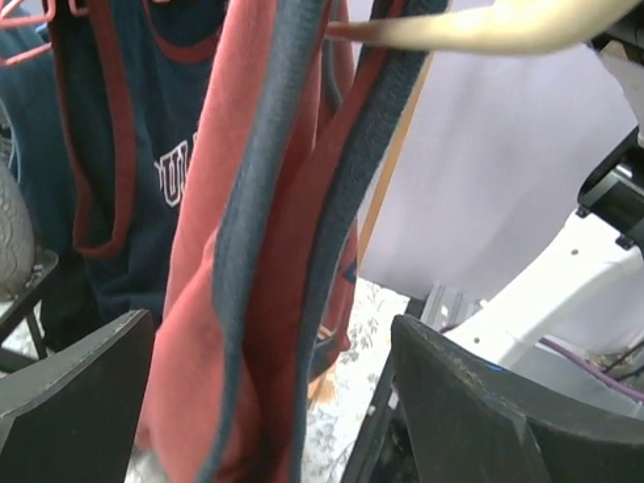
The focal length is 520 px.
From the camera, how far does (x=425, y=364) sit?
0.389 ft

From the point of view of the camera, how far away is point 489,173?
709mm

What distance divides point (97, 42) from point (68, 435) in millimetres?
360

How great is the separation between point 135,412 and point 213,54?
46.9cm

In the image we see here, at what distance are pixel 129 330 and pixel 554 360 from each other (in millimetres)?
768

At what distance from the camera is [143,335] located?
0.447ft

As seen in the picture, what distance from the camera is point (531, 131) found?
65.9 cm

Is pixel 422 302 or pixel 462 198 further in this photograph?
pixel 422 302

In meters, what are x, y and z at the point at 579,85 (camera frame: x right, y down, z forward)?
(0.289, -0.175, 0.612)

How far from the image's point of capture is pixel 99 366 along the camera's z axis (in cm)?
10.1

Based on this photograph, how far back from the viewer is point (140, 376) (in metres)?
0.133

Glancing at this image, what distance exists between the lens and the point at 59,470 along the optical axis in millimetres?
82

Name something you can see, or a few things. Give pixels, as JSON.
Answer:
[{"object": "hanger", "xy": [575, 1]}]

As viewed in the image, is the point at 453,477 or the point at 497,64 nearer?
the point at 453,477

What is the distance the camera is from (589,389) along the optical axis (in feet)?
2.431

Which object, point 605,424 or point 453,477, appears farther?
point 453,477

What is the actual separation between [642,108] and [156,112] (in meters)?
0.376

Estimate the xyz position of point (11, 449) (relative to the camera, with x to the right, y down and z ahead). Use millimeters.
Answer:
(-43, 29, 66)
